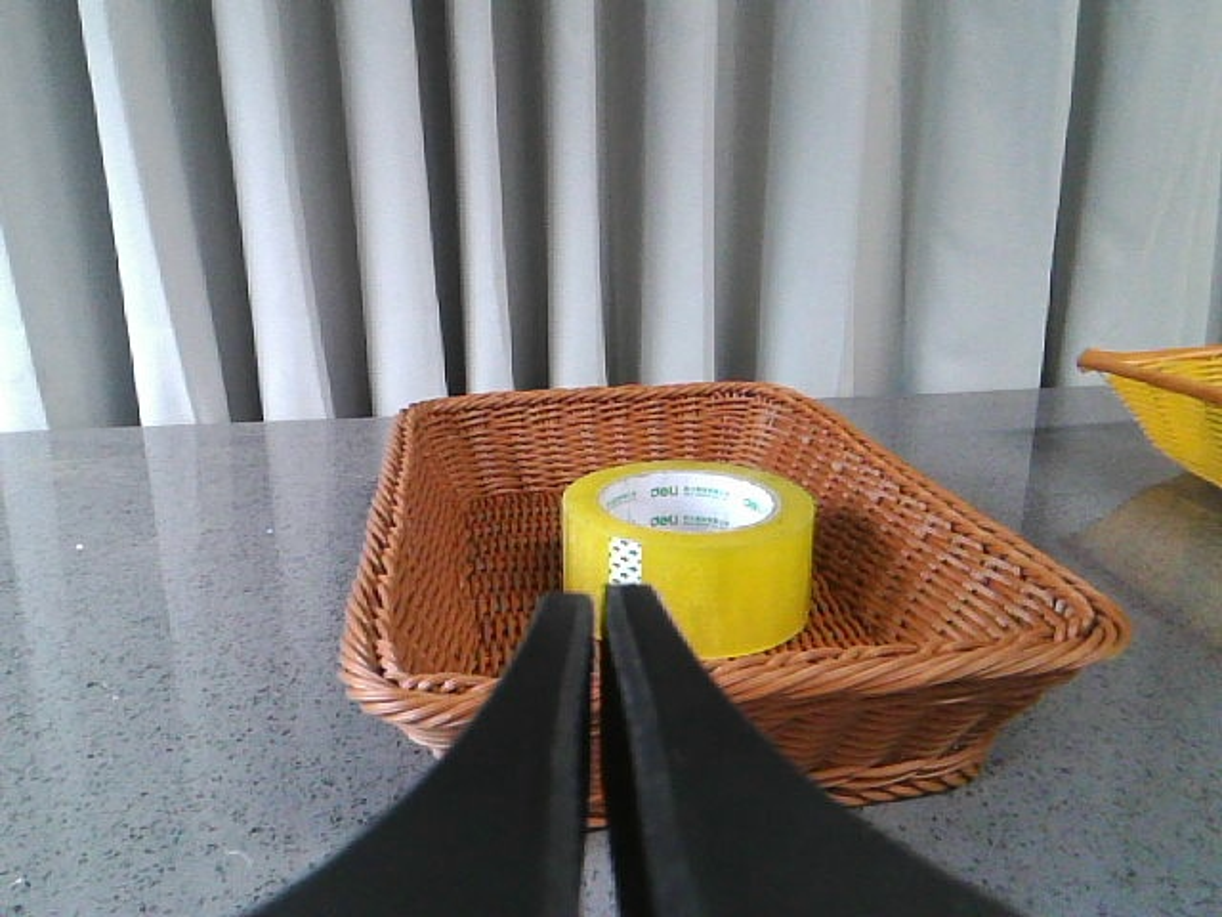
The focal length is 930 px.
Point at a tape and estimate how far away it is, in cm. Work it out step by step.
Position in the image: (718, 535)
Endpoints: (563, 551), (811, 565)
Size in pixels = √((811 − 563)² + (565 − 551)²) = 248 px
Physical size ≈ 10.2 cm
Depth = focal length × physical size / size in pixels = 930 × 10.2 / 248 = 38.2 cm
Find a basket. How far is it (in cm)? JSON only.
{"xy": [944, 625], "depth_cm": 35.8}
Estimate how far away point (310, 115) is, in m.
0.700
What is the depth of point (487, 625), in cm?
40.0
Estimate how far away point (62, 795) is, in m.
0.314
